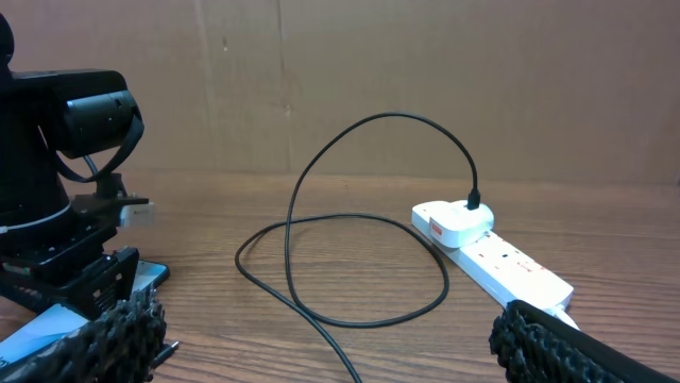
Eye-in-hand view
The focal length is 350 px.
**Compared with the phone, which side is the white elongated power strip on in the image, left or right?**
right

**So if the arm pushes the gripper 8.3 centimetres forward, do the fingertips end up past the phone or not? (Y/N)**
N

